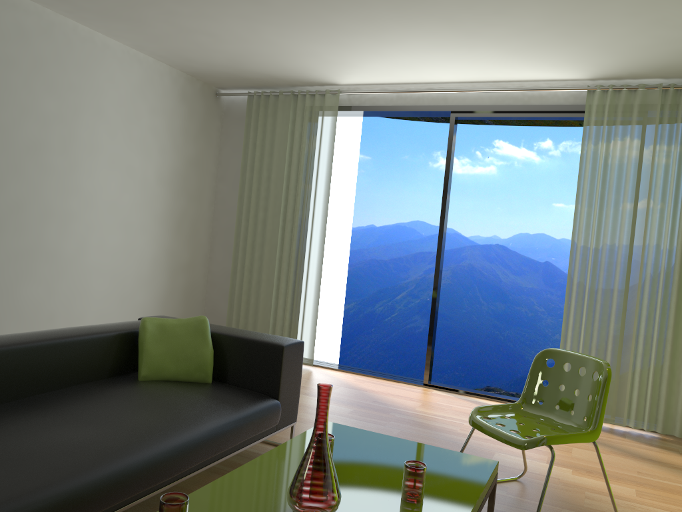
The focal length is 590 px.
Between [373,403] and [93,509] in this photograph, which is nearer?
[93,509]

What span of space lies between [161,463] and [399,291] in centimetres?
937

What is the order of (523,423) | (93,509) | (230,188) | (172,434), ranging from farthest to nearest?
(230,188)
(523,423)
(172,434)
(93,509)

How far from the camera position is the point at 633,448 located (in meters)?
4.00

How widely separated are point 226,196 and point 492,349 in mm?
6771

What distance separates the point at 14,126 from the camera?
4.03m

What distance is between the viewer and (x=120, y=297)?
5.08 metres

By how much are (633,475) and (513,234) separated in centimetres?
779

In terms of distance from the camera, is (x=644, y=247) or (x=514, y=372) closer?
(x=644, y=247)

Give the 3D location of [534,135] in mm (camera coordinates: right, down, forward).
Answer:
(3544, -2202, 10817)

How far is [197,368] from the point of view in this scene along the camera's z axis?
312 centimetres

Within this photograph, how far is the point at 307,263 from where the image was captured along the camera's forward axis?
5.58 metres

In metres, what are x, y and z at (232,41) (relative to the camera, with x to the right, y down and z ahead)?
(-0.83, -1.63, 4.50)

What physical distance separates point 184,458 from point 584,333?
10.9ft

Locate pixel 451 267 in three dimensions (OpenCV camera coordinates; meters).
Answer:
(2.11, 0.22, 11.25)

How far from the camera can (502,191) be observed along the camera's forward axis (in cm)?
1100

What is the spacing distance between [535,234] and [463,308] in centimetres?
189

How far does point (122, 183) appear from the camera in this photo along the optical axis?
16.3 feet

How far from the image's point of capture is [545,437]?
2538 mm

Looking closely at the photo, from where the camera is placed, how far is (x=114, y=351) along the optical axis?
3.05 m

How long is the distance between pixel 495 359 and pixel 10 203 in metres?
8.93

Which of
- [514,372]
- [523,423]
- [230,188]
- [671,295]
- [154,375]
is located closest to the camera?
[523,423]

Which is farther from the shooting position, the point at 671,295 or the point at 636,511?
the point at 671,295
